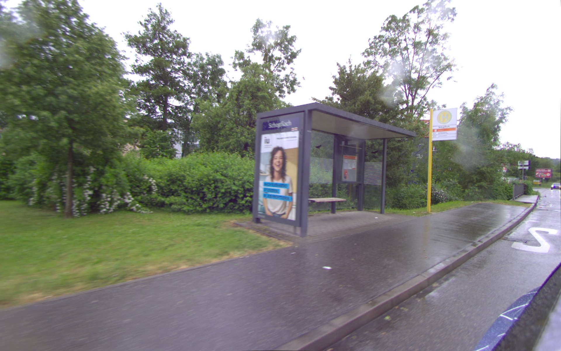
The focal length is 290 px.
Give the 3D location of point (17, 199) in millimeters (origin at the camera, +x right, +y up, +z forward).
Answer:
(-8916, -891, 9988)

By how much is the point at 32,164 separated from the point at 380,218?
12.0 m

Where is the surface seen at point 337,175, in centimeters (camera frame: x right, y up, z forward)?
(183, -10, 874)

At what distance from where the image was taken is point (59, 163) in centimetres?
933

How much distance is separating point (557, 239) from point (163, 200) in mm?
11489

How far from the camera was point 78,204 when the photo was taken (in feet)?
29.5

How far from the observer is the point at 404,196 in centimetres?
1593

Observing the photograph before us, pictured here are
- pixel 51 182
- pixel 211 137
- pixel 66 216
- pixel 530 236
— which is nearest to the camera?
pixel 530 236

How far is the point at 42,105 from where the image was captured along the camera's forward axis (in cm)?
731

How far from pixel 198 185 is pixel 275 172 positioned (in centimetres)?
505

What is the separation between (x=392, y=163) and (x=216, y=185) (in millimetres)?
8659

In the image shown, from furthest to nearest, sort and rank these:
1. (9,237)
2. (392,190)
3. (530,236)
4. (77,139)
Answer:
(392,190)
(77,139)
(530,236)
(9,237)

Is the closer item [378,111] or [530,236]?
[530,236]

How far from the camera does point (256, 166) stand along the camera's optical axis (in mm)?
6760

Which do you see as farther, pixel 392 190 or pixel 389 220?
pixel 392 190

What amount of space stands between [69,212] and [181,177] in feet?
11.5

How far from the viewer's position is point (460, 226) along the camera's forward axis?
7.51 meters

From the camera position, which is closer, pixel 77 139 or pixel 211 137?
pixel 77 139

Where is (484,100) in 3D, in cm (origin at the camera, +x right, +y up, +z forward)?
(1388, 462, 1935)

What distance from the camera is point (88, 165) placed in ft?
30.7

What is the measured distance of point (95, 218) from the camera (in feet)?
28.9

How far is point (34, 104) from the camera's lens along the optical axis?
7499 millimetres

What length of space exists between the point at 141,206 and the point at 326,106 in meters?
8.15
